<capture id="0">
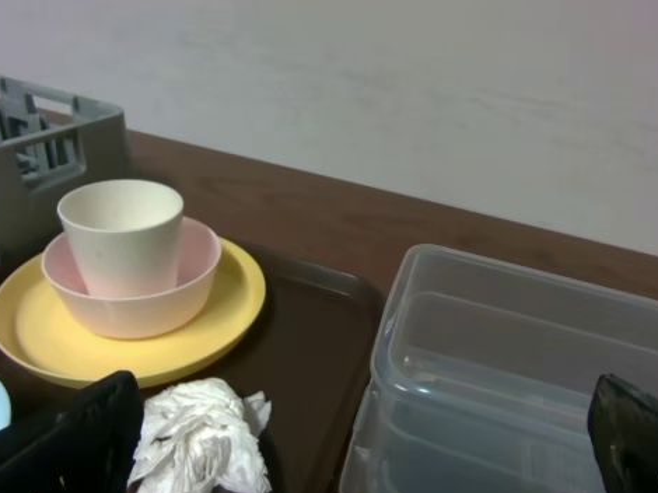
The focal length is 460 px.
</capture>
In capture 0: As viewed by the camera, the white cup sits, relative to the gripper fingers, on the left.
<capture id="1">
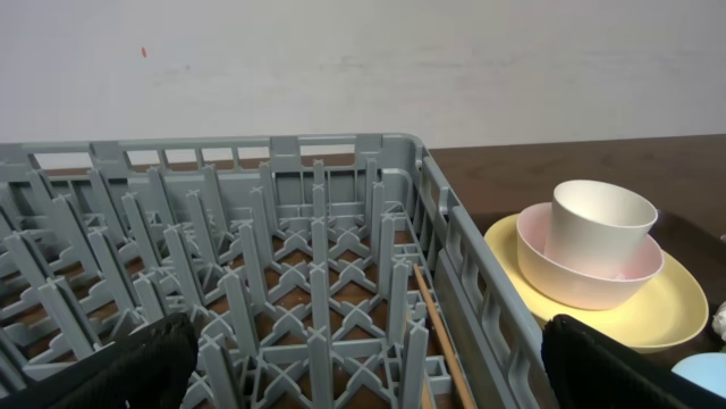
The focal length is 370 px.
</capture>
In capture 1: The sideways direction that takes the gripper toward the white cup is right.
